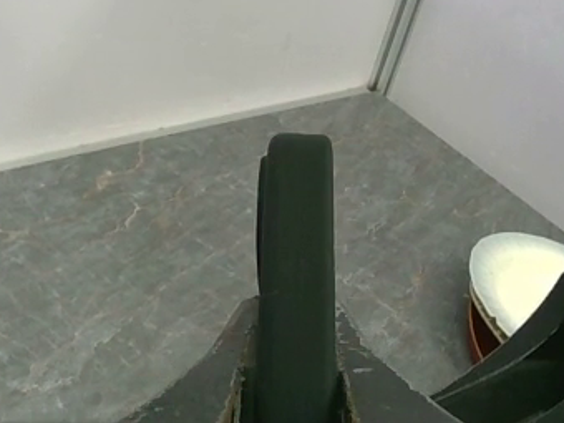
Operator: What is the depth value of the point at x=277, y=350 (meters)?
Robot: About 0.098 m.
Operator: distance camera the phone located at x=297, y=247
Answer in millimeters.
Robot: The camera is 107 mm from the phone located at x=297, y=247.
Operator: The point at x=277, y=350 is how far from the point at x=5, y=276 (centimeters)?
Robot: About 55.0 cm, straight-line.
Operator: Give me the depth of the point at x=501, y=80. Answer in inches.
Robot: I'd say 35.8 in.
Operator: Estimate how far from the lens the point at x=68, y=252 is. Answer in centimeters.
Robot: I'd say 62.7 cm.
